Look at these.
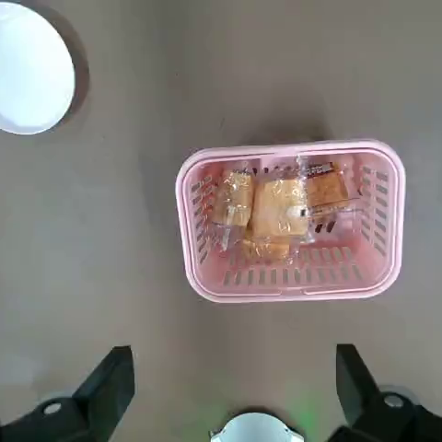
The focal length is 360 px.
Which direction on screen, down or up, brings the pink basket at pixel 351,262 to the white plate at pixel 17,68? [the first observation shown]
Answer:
Up
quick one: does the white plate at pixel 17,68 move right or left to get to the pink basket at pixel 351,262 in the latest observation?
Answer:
Right
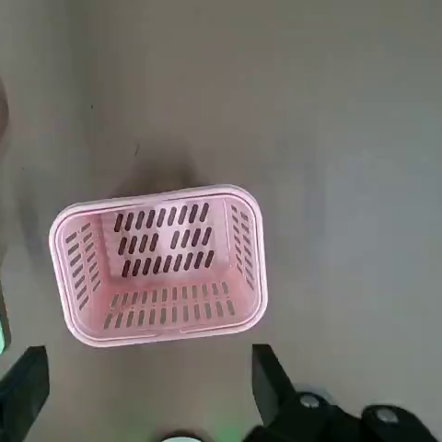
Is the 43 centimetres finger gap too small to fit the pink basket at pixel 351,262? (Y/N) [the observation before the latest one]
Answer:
N
